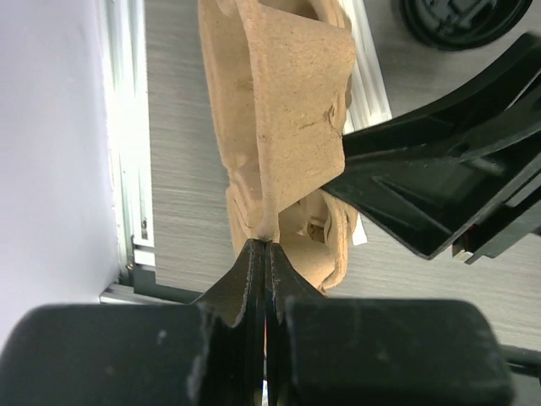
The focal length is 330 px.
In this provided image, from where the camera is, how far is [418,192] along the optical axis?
180mm

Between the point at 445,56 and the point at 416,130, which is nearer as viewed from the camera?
the point at 416,130

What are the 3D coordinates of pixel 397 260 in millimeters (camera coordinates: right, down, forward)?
(141, 63, 370)

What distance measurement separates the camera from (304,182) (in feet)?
0.46

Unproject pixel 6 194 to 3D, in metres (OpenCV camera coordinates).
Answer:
(-0.229, -0.009, 0.283)

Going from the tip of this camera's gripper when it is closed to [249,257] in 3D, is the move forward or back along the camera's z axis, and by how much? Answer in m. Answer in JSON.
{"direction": "back", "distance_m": 0.032}

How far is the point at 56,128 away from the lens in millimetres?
325

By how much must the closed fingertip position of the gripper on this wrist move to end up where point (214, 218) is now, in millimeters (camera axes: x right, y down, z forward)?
(-61, -3, 229)

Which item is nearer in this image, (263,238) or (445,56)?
(263,238)

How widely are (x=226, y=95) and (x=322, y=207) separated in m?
0.09

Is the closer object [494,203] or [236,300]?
[236,300]

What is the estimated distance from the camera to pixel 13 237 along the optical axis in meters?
0.30

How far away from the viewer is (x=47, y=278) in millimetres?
352

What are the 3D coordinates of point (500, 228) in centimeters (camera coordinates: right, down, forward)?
(11.4, 1.2, 16.4)

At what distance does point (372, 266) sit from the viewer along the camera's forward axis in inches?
14.85

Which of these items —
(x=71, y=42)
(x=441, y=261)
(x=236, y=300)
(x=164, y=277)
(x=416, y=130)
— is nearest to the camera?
(x=236, y=300)

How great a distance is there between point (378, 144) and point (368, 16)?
0.14 m

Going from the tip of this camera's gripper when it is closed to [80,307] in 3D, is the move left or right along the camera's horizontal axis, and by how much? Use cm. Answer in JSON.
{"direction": "left", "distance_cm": 1.6}

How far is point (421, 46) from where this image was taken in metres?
0.28

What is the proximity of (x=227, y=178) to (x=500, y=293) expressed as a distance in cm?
33.0

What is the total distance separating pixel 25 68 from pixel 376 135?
29.2 cm

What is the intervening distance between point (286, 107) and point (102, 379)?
0.10 meters

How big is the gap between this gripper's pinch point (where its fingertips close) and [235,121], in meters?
0.07

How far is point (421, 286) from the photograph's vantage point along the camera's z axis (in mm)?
380

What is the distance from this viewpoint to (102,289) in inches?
18.05

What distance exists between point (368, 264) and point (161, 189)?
0.25 m

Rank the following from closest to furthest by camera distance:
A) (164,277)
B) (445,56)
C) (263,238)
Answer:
(263,238)
(445,56)
(164,277)
